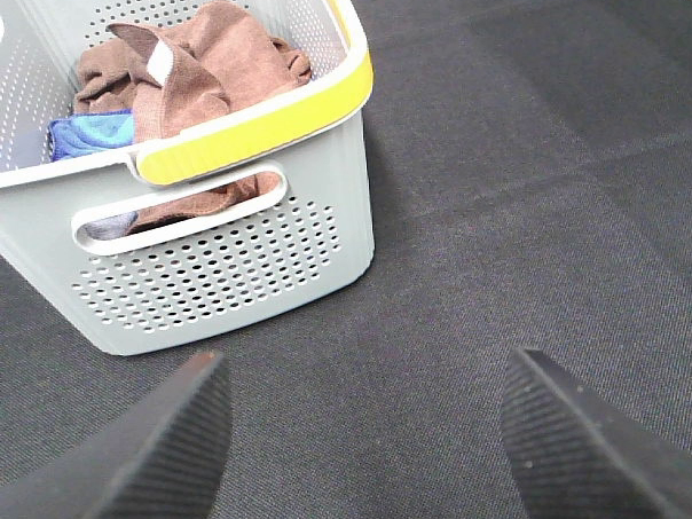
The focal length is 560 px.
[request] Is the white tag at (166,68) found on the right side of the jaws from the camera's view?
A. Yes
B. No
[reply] B.
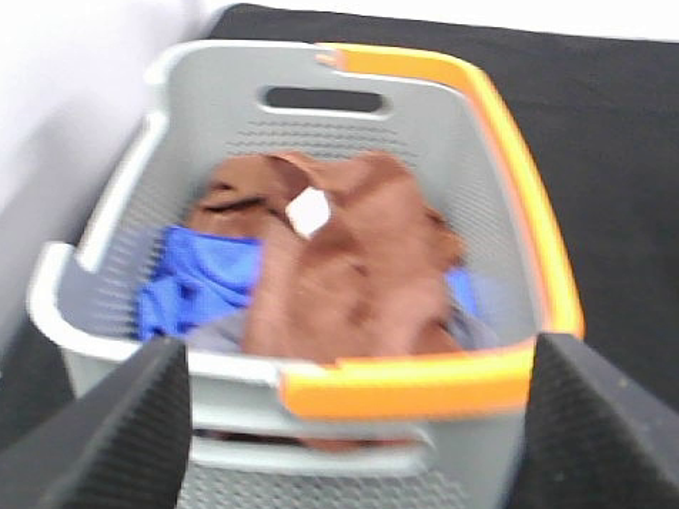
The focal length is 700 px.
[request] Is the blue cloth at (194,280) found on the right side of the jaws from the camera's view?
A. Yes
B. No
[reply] B.
